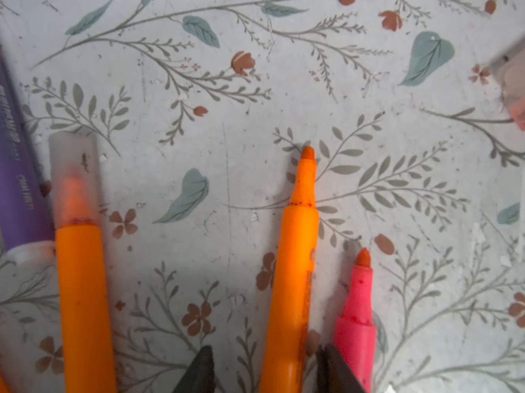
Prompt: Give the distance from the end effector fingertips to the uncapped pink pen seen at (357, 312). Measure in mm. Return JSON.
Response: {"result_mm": 37}

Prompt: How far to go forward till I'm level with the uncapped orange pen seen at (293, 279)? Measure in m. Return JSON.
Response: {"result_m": 0.014}

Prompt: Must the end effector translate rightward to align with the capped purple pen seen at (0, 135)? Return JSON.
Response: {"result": false}

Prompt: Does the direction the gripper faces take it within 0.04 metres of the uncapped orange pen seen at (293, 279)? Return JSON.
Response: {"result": true}

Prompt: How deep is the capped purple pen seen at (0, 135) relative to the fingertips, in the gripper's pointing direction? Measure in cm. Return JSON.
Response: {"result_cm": 4.6}

